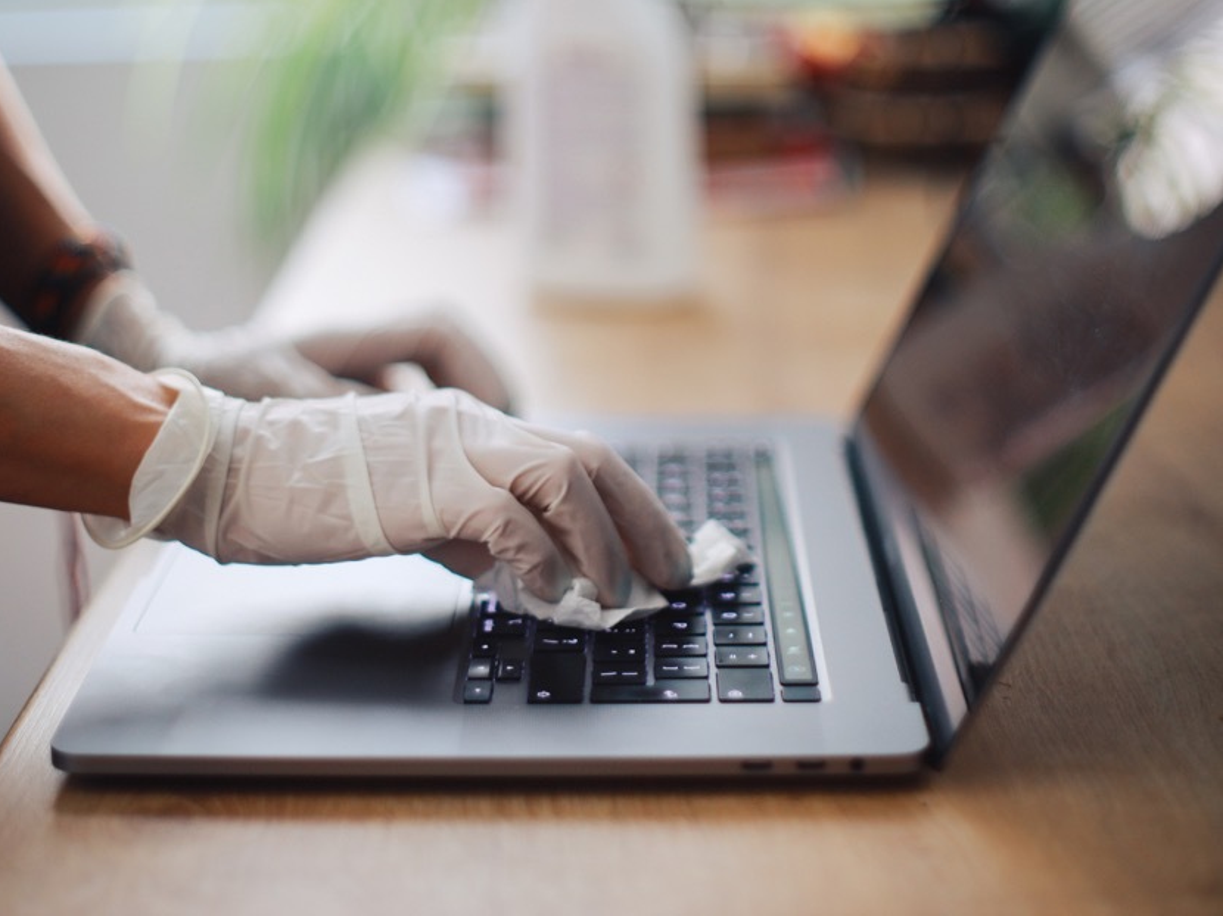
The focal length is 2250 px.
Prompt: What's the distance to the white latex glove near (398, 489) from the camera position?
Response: Depth: 63.9cm.

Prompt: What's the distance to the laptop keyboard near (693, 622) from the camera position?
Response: Depth: 64.5cm.

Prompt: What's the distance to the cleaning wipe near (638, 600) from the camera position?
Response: Depth: 64.7cm.

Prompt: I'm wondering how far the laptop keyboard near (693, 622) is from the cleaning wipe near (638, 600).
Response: Around 1.7cm, point to point.

